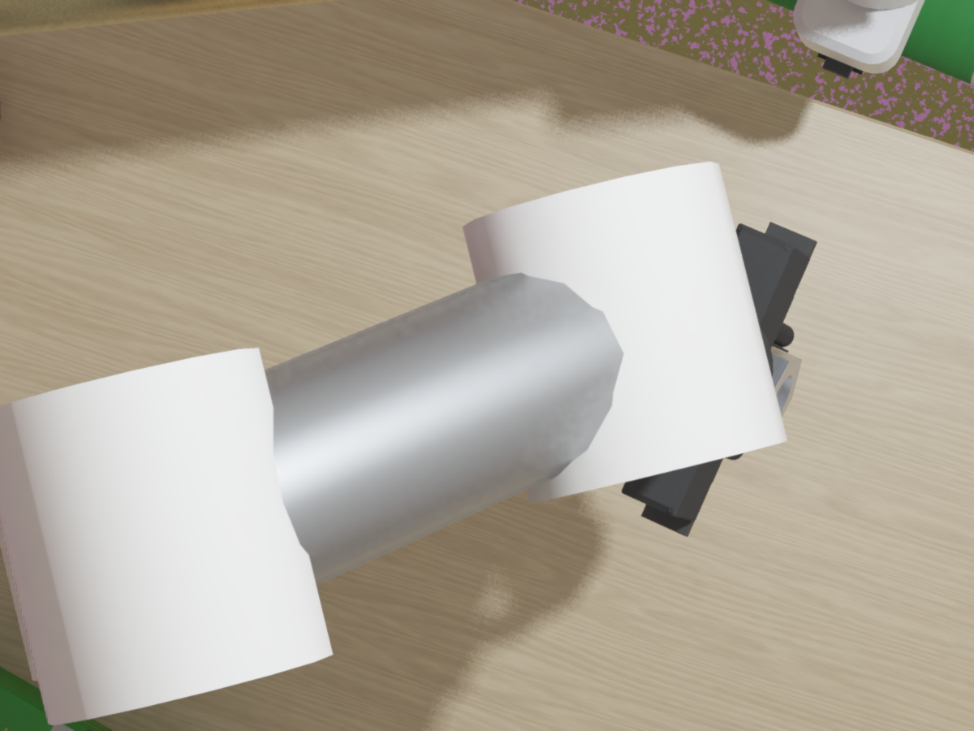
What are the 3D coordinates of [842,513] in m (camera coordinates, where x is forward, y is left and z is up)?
(1.756, -0.187, -0.078)

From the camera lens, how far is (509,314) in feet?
3.76

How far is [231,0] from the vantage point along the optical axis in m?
1.35

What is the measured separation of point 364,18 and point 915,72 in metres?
1.02

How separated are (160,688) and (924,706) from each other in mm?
787

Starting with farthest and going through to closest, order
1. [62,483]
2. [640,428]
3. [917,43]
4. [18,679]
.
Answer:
[18,679], [917,43], [640,428], [62,483]

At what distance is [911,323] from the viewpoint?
1759 mm

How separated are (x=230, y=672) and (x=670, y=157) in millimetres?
765

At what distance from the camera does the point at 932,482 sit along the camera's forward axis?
1757 millimetres

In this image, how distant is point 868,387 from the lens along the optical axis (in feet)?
5.77

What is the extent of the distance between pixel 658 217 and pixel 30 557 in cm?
25.5

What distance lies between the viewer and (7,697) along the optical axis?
1.68m

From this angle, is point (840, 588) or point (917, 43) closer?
point (917, 43)

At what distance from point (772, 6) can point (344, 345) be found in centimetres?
162.1

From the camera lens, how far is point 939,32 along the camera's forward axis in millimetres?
1626

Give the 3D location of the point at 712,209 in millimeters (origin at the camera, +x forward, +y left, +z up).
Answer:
(1182, -80, 55)

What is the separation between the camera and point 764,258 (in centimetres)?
133.8

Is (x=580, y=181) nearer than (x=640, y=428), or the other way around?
(x=640, y=428)

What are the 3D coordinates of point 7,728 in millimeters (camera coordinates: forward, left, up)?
(1683, 241, -183)

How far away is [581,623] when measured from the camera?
69.06 inches

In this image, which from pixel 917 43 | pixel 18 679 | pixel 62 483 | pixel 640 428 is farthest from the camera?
pixel 18 679

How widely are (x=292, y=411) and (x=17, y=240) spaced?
696mm
